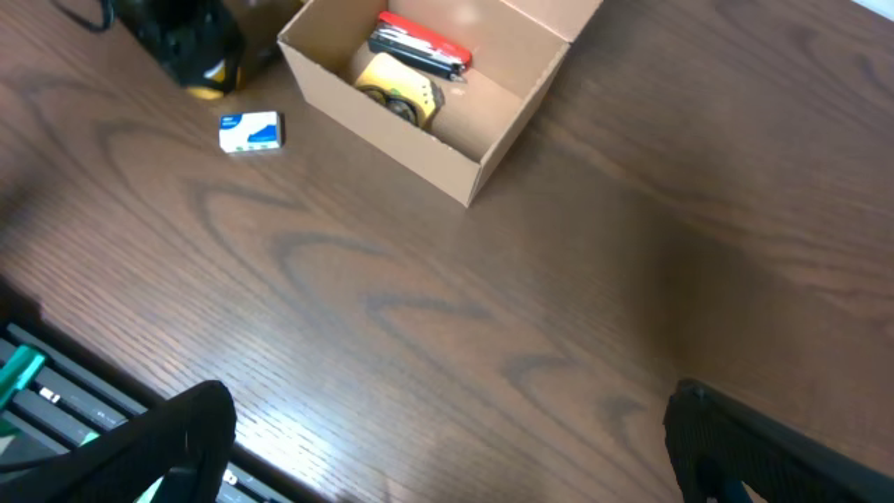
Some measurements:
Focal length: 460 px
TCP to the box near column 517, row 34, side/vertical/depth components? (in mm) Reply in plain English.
Expressed in the hand's own frame, the displacement to the box near column 517, row 34 is 61 mm right, 79 mm up and 358 mm forward.
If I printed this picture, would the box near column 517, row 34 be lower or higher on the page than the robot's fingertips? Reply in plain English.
The box near column 517, row 34 is higher in the picture.
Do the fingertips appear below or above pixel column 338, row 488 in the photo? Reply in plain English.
The fingertips appear above pixel column 338, row 488 in the photo.
